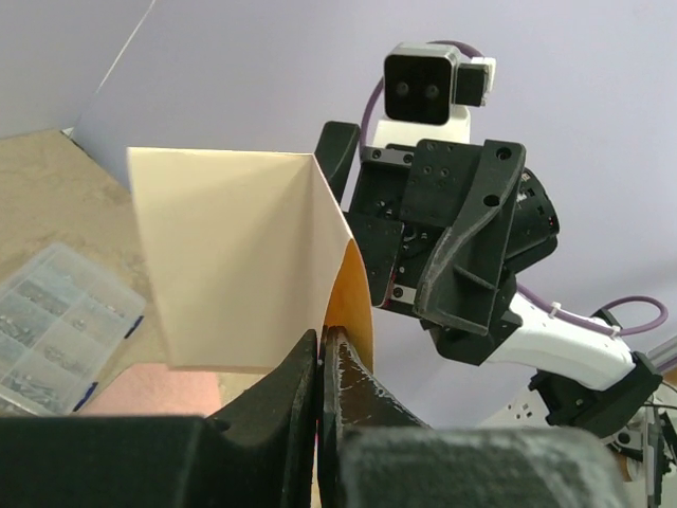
Operator: What's the distance to the spot at pixel (36, 210) from the camera position? Use cm. Return JSON.
Robot: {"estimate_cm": 63.6}
Operator: camera to the spot at pixel (367, 155) distance pls
Use cm. Return JSON.
Robot: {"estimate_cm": 28.2}
Operator: Can you tell how far the spot at pixel (460, 122) is from the camera? Use cm. Return JSON.
Robot: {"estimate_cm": 27.9}
Operator: Quick one: depth of the sheet near (234, 259)? Use cm. Return JSON.
Robot: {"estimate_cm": 17.6}
Operator: Determine whether the spot at pixel (263, 394) or the spot at pixel (172, 481) is closer to the camera. Return JSON.
Robot: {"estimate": "spot at pixel (172, 481)"}
Operator: Estimate how far from the lens the spot at pixel (312, 350) is. Use cm. Return JSON.
Robot: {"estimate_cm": 11.6}
Operator: Calculate the distance from the spot at pixel (367, 155) to the sheet near (234, 259). Use cm. Return JSON.
Robot: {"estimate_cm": 13.6}
Operator: Where along the depth axis is the spot at pixel (437, 346), counting from the camera? Use cm. Return JSON.
Robot: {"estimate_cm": 38.5}
